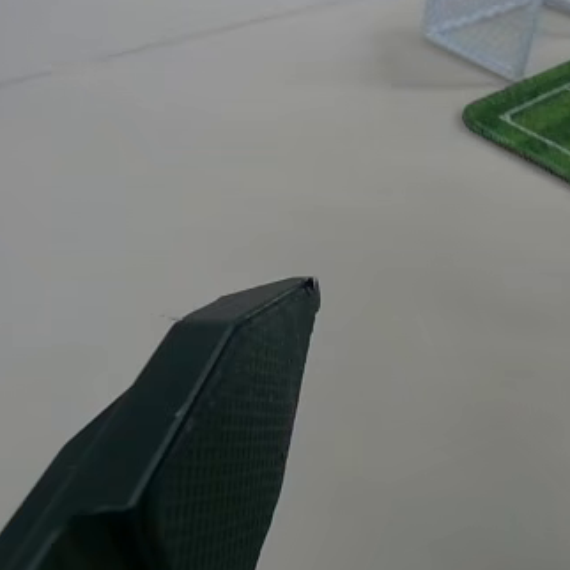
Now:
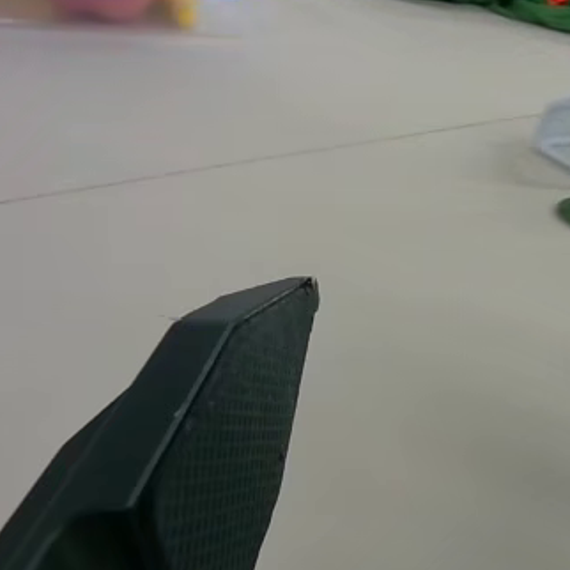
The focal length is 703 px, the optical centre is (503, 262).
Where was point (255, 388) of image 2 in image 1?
on the gripper
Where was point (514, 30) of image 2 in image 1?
out of view
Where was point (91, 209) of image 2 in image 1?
out of view
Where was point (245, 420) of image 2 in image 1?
on the gripper
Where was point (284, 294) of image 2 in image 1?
on the gripper
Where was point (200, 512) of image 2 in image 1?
on the gripper
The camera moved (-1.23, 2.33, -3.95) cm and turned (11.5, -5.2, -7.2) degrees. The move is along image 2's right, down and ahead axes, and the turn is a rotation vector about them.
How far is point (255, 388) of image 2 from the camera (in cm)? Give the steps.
Same point in image 1: it moves with the camera, so can't triangulate
Estimated depth ~ 7.8 cm
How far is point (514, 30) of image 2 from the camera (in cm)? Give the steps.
Same point in image 1: out of view, so can't triangulate
Estimated depth ~ 71.5 cm
